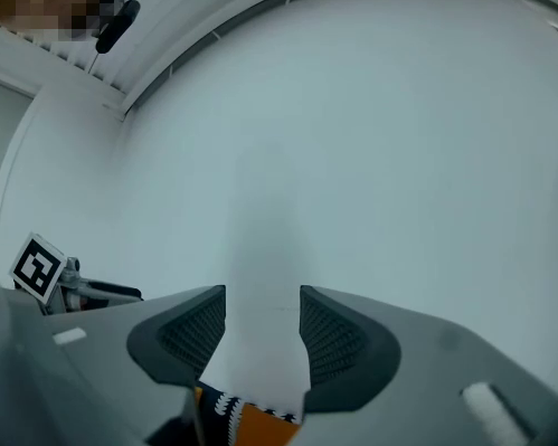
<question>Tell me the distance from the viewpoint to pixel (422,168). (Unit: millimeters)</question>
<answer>Roughly 328 millimeters.</answer>
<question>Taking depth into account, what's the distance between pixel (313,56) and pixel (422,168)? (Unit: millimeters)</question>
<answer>Roughly 576 millimeters.</answer>
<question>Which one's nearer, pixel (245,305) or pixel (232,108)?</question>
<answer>Pixel (245,305).</answer>
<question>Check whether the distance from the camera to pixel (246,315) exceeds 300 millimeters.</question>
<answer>Yes.</answer>
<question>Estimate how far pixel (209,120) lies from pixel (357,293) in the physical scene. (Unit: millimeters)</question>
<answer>Roughly 857 millimeters.</answer>
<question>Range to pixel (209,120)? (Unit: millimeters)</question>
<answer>Roughly 653 millimeters.</answer>
